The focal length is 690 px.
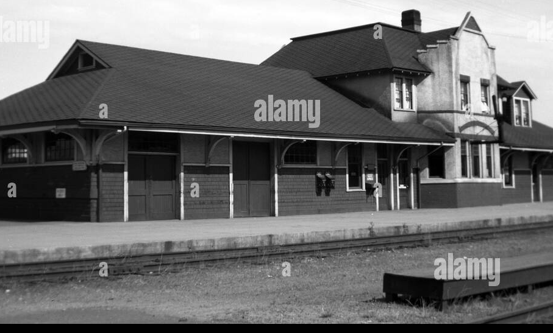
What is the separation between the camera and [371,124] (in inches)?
1119

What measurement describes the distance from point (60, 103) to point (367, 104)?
1483cm

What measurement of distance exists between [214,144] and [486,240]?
887cm

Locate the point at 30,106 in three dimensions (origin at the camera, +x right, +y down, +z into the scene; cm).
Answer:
(-822, -200, 2315)

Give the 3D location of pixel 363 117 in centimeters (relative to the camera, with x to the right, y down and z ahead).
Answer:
(369, -209, 2904)

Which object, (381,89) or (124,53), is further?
(381,89)

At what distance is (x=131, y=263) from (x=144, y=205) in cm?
919

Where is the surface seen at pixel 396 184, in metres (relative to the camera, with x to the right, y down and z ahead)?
(5.23, 0.80, 30.15)

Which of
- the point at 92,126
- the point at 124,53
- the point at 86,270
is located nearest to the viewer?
the point at 86,270

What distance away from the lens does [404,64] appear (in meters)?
30.9

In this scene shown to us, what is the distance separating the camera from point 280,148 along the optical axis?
2479 centimetres

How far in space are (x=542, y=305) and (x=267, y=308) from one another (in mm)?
3508

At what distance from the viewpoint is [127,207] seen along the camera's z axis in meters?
20.6

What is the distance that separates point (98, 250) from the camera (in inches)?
493

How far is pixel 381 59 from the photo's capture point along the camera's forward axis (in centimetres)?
3094

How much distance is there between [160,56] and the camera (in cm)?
2707

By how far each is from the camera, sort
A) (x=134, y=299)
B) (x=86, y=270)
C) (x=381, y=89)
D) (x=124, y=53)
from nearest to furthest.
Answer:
1. (x=134, y=299)
2. (x=86, y=270)
3. (x=124, y=53)
4. (x=381, y=89)

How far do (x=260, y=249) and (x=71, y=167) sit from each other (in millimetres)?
8353

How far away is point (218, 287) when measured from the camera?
11.1m

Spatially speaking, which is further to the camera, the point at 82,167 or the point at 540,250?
the point at 82,167

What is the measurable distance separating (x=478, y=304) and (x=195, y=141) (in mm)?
13985

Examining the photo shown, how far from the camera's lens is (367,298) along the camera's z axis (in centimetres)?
1032
